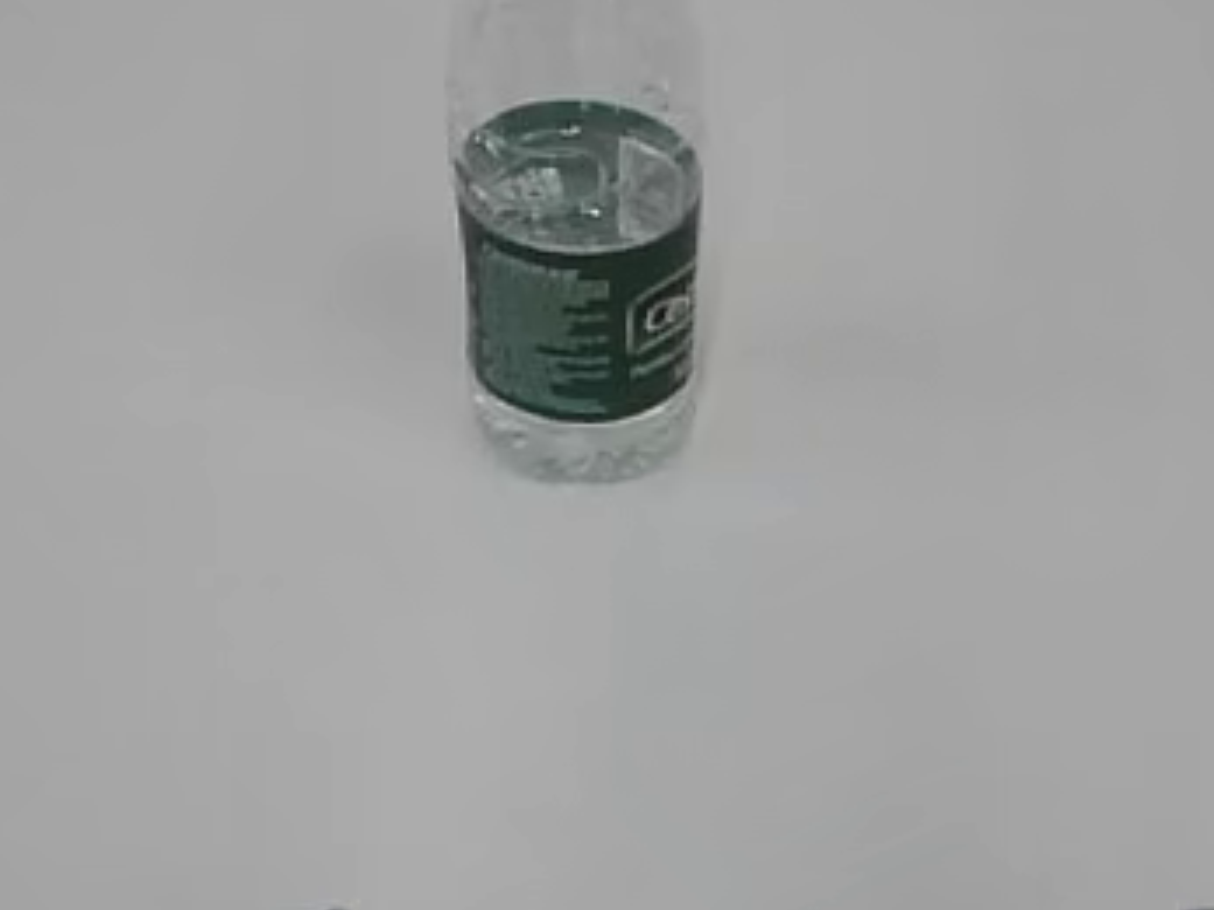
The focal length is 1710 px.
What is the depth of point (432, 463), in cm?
45.5
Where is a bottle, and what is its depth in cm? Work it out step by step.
Position in the image: (579, 131)
Edge pixels: (456, 157), (697, 157)
Apparent size = 697 - 456 = 241 px
Actual size ≈ 5.5 cm
Distance = focal length · actual size / apparent size = 1710 · 5.5 / 241 = 39.0 cm
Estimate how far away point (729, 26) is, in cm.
58.9
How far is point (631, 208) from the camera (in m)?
0.39
